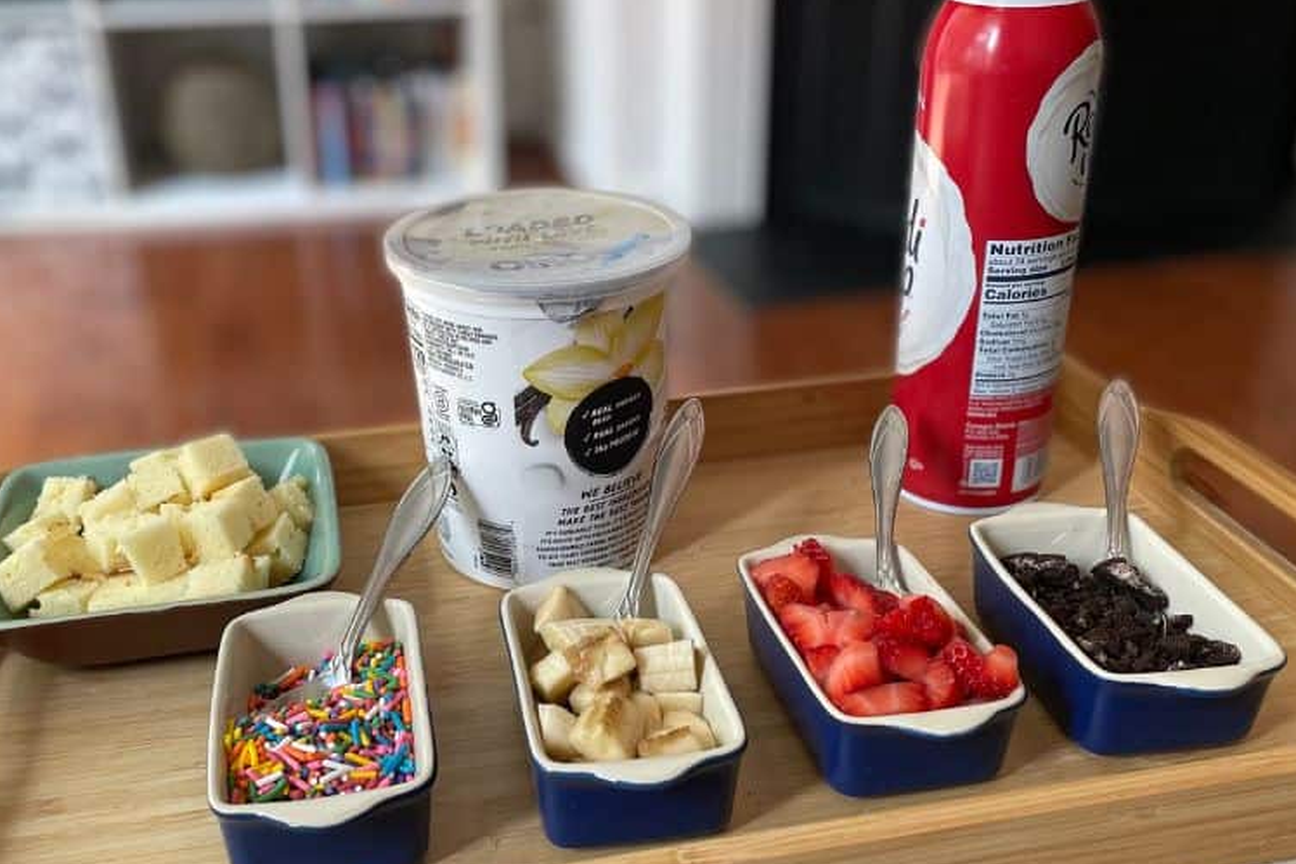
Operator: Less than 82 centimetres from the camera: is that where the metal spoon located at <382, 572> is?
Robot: Yes.
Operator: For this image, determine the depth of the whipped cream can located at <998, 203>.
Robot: 71.5 centimetres.
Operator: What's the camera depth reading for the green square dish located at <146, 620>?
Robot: 67.1 centimetres.
